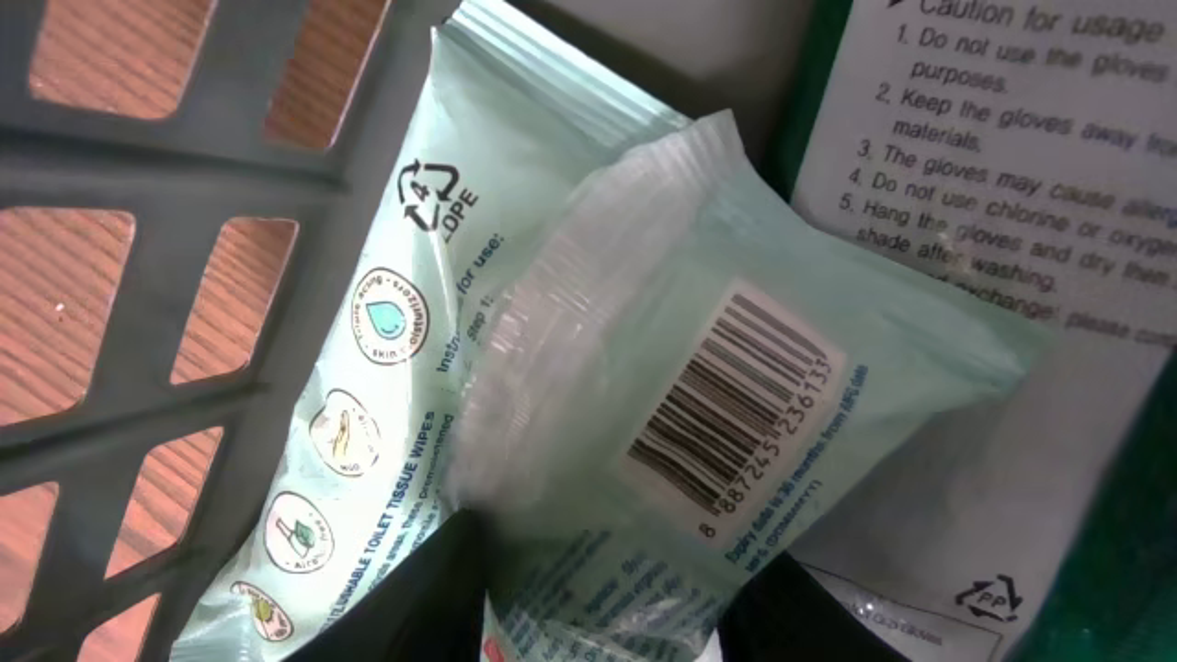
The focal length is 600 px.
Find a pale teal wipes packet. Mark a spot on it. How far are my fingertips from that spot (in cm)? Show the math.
Where the fingertips would meet: pixel (586, 542), depth ~ 9.5 cm
Pale teal wipes packet: pixel (721, 357), depth ~ 7.1 cm
Forward = object depth - fingertip depth = 7.1 - 9.5 = -2.4 cm
Right of the fingertips ~ 1.6 cm
Down from the fingertips ~ -3.1 cm
Distance = sqrt(forward**2 + right**2 + down**2) = sqrt((-2.4)**2 + 1.6**2 + (-3.1)**2) = 4.2 cm
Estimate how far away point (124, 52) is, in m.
0.137
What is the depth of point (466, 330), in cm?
8.3
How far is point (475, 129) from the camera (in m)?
0.082
